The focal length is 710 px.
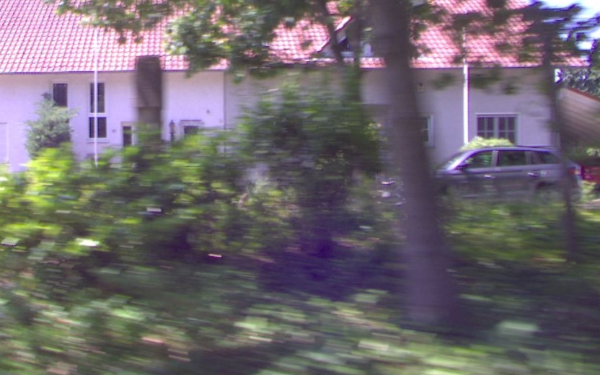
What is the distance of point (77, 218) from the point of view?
5.89 meters

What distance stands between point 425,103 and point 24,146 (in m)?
20.2

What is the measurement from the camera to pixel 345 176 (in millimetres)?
7960

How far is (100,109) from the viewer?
2284cm

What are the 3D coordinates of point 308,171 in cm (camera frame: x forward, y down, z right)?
(808, -17, 7)

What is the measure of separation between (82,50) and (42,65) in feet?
5.21

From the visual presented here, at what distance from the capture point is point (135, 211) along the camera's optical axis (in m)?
6.45

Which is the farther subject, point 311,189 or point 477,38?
point 477,38

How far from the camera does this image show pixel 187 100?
23.4 metres

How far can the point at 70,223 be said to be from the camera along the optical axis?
246 inches

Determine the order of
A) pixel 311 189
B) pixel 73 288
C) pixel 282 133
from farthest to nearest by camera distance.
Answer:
pixel 282 133 → pixel 311 189 → pixel 73 288

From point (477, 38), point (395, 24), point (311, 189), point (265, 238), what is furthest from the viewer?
point (477, 38)

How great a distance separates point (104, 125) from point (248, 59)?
11523 mm

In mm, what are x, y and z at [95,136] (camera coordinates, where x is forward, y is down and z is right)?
(22975, -1649, -6830)

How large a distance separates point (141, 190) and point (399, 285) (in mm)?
2539

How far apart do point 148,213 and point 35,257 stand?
1175 mm

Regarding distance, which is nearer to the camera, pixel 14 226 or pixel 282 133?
pixel 14 226

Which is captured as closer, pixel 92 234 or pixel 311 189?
pixel 92 234

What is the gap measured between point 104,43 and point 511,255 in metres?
18.6

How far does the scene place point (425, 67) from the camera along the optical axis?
16.4 ft

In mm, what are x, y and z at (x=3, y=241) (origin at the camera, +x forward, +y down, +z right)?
(6263, 490, -2763)

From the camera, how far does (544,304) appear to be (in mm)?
6276

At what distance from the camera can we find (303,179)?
7846mm
